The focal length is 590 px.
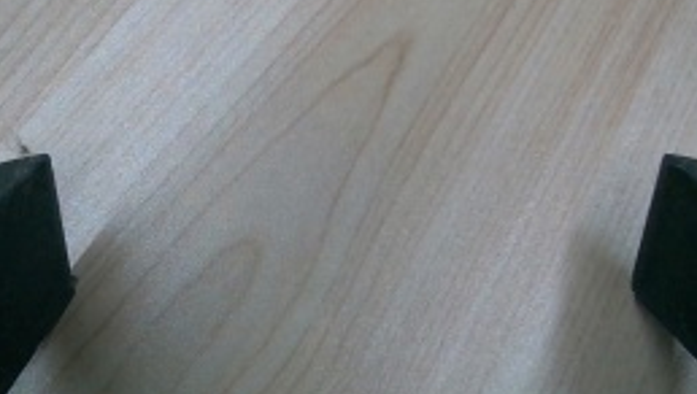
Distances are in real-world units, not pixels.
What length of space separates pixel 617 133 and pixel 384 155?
0.043 meters

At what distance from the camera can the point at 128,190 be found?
9.9 cm

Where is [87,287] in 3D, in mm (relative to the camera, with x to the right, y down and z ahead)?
(-42, 15, 92)

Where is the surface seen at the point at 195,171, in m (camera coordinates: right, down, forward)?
(-0.027, -0.005, 0.101)

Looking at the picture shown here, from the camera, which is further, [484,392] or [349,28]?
[349,28]

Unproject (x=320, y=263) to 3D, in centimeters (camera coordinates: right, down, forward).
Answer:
(-0.5, 1.1, 9.7)

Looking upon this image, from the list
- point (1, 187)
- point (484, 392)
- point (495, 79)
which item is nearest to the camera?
point (1, 187)

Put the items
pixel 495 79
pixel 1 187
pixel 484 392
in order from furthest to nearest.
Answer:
pixel 495 79, pixel 484 392, pixel 1 187

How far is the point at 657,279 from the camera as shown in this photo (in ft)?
0.280

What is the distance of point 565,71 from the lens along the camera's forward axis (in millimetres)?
114

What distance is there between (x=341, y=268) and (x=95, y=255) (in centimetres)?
4.1

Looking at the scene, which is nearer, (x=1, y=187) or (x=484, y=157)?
(x=1, y=187)

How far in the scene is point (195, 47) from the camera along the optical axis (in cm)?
11.1

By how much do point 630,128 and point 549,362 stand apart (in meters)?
0.047

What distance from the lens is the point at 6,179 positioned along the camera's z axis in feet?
0.230

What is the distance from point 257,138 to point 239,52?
0.75 inches

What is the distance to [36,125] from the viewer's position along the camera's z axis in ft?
0.335

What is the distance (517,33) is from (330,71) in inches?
1.48

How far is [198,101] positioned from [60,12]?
0.116ft

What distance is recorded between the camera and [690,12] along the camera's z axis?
122 mm

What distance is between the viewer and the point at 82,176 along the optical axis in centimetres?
9.9

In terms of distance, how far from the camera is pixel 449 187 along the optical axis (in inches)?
4.08

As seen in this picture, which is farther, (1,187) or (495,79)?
(495,79)
